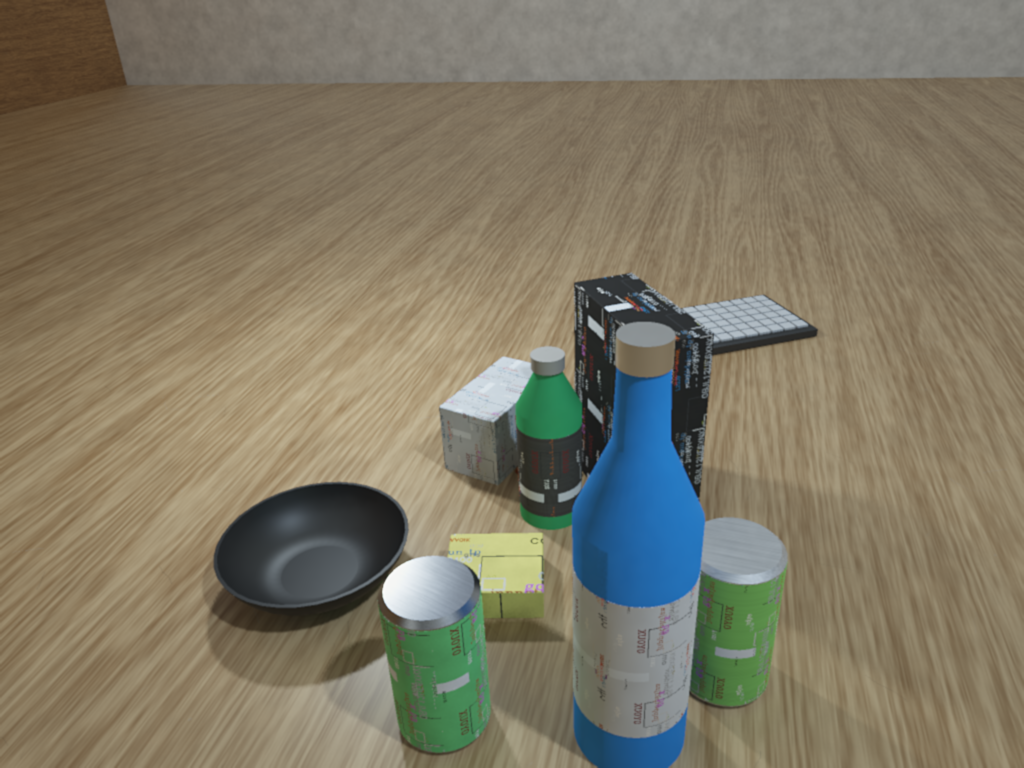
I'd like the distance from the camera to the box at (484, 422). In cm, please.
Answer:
Estimated at 77.1cm.
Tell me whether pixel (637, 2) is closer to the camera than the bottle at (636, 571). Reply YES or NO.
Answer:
NO
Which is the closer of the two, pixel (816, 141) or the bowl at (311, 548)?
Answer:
The bowl at (311, 548) is closest.
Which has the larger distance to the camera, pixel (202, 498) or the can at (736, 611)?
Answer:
Pixel (202, 498), it's more distant.
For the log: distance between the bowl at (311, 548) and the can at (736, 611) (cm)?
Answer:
That's roughly 39.1cm.
